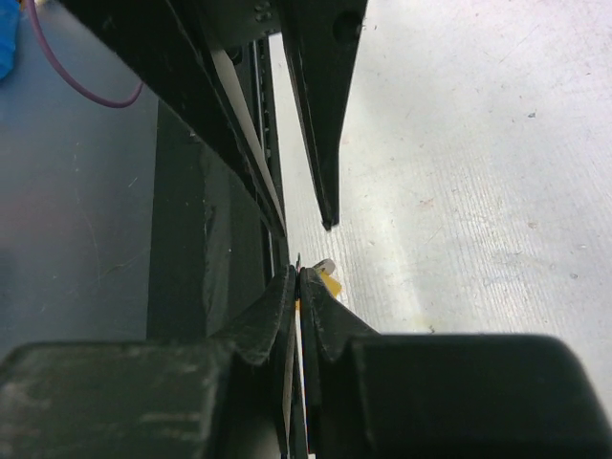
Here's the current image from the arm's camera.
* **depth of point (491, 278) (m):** 0.27
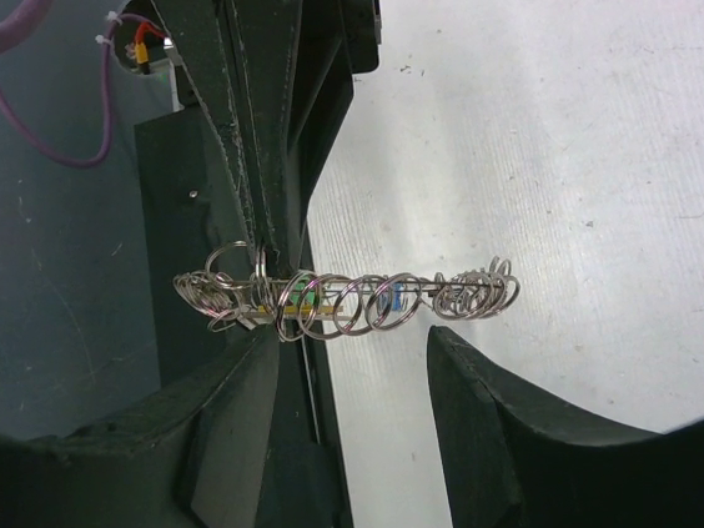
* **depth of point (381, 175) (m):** 0.42
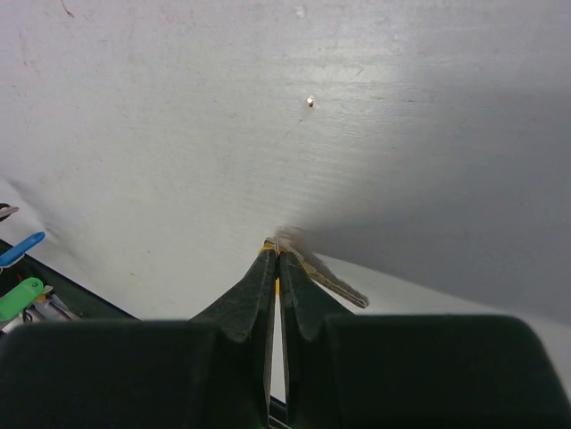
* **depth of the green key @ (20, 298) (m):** 0.39
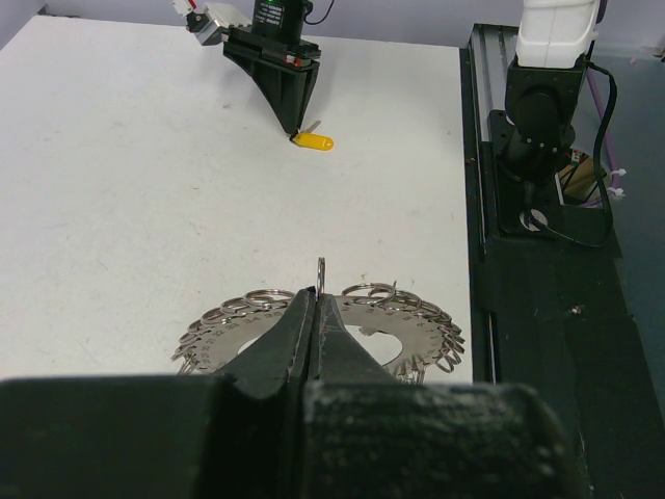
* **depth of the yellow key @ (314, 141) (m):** 0.51
